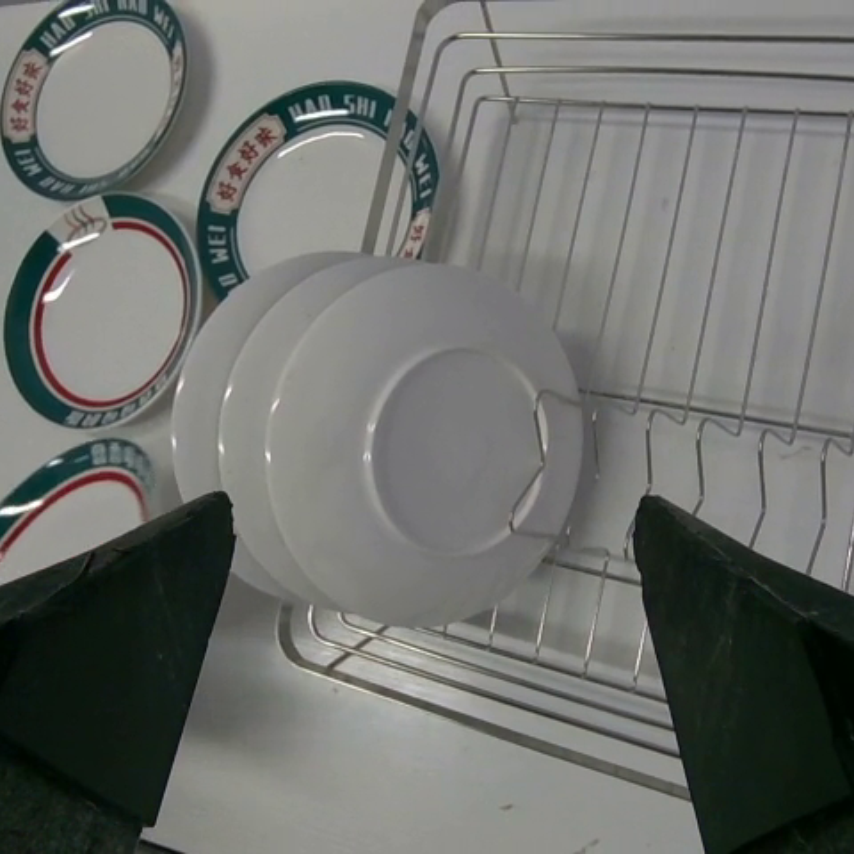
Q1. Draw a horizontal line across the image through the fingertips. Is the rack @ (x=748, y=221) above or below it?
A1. above

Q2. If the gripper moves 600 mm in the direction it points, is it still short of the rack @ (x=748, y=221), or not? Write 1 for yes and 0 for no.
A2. 0

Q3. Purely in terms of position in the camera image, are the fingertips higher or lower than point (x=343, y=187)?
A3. lower

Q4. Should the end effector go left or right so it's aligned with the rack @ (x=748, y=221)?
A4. right

